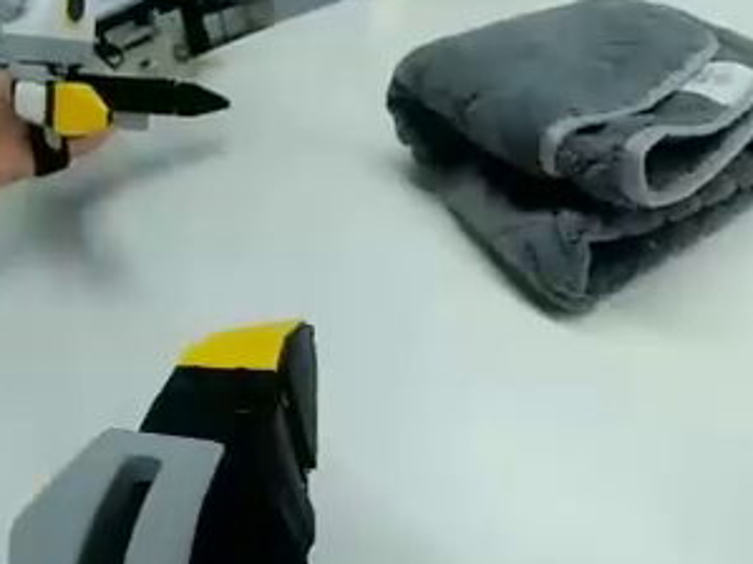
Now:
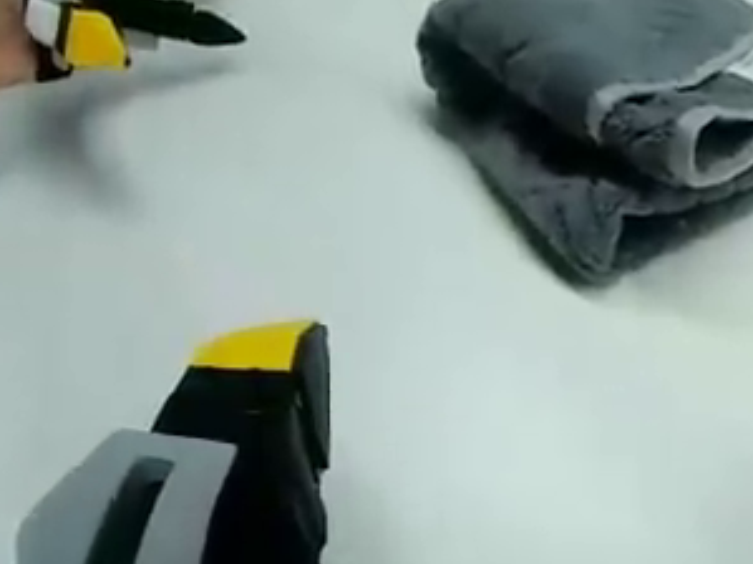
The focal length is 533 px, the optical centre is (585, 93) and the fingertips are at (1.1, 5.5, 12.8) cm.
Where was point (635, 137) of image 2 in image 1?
[587, 166]
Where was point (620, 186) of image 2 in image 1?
[583, 215]
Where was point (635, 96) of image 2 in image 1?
[587, 127]
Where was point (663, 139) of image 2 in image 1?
[613, 165]
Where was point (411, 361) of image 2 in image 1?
[404, 399]
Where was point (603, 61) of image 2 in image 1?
[552, 98]
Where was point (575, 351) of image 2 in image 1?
[556, 378]
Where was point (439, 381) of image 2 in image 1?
[431, 416]
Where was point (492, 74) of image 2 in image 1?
[455, 124]
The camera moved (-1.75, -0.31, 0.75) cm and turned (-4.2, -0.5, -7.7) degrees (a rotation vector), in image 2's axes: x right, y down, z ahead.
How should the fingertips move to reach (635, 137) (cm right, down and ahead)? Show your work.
Match in image 1: (587, 166)
Lens distortion: small
Corrected for the turn = (587, 166) rotated by (4.2, 0.5, 7.7) degrees = (584, 127)
Shift in x = 584 - 635 = -51 px
Pixels from centre = 584 - 585 = -1 px
Depth = (focal length * move right - pixels from centre * move ahead) / shift = (533 * (-1.75) - (-1) * 0.75) / (-51) = (-932.75 - (-0.75)) / (-51) = -932 / (-51) = 18.3 cm
Right of the camera = (x - centre x) * depth / focal length = (635 - 585) * 18.3 / 533 = 1.7 cm
Down from the camera = (y - centre y) * depth / focal length = (137 - 93) * 18.3 / 533 = 1.5 cm
From the fingertips = (right, down, depth) - fingertips = (1.7, 1.5, 18.3) - (1.1, 5.5, 12.8) = (0.6, -4.0, 5.5) cm
Between the fingers? no
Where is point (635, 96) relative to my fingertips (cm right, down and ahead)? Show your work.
Match in image 1: (587, 127)
Lens distortion: small
Corrected for the turn = (587, 127) rotated by (4.2, 0.5, 7.7) degrees = (590, 88)
Shift in x = 590 - 635 = -45 px
Pixels from centre = 590 - 585 = 5 px
Depth = (focal length * move right - pixels from centre * move ahead) / shift = (533 * (-1.75) - 5 * 0.75) / (-45) = (-932.75 - 3.75) / (-45) = -936.5 / (-45) = 20.8 cm
Right of the camera = (x - centre x) * depth / focal length = (635 - 585) * 20.8 / 533 = 2.0 cm
Down from the camera = (y - centre y) * depth / focal length = (96 - 93) * 20.8 / 533 = 0.1 cm
From the fingertips = (right, down, depth) - fingertips = (2.0, 0.1, 20.8) - (1.1, 5.5, 12.8) = (0.9, -5.4, 8.0) cm
Between the fingers? no
